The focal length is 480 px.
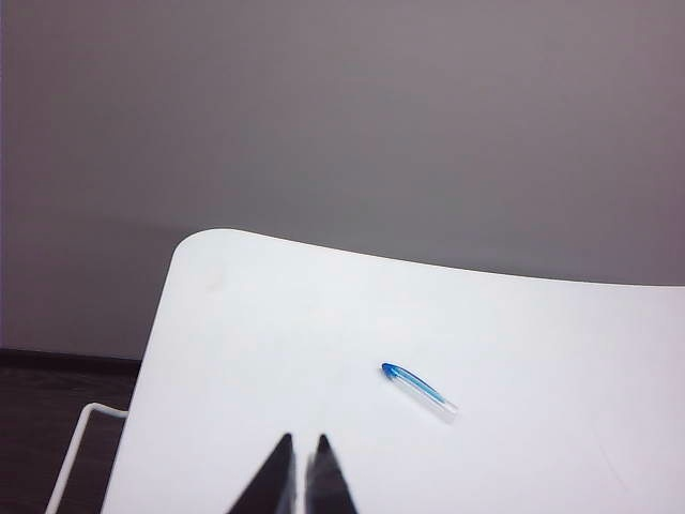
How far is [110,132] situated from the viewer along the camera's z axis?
2.200 feet

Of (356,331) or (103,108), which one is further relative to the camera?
(103,108)

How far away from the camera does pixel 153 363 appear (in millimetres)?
339

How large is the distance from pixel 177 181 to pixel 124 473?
519 millimetres

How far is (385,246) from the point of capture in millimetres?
811

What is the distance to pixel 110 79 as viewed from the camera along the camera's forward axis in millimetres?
625

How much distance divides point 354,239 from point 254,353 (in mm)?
454

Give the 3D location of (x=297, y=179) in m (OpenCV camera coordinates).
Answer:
(-0.081, -0.118, 0.724)

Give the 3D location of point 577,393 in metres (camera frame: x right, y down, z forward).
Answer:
(0.184, 0.110, 0.398)

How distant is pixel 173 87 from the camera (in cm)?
63.3

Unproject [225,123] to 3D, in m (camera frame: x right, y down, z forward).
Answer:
(-0.173, -0.184, 0.666)

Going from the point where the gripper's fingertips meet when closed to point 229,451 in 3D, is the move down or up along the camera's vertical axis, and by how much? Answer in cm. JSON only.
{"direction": "down", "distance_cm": 8.1}

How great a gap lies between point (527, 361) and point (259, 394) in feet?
0.745

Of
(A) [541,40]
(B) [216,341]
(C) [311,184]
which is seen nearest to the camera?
(B) [216,341]

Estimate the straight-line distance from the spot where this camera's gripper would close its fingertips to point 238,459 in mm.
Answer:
229

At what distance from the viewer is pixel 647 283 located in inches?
35.26

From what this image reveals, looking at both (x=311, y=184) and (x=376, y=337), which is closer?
(x=376, y=337)

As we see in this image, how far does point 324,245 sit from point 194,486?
1.799 feet

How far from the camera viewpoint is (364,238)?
0.798 metres

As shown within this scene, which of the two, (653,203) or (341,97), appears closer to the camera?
(341,97)

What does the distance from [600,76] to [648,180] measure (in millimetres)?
206

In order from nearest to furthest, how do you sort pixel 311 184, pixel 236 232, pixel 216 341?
pixel 216 341 < pixel 236 232 < pixel 311 184

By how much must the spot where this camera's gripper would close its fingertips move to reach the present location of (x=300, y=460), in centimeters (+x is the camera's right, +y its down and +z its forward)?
(-2.3, 8.9, 21.1)

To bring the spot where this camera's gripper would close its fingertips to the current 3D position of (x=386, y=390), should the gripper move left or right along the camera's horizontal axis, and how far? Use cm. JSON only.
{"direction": "right", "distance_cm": 3.6}

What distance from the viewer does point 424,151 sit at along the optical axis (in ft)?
2.304

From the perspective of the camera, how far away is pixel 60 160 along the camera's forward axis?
69.6 cm

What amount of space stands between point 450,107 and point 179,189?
0.411 m
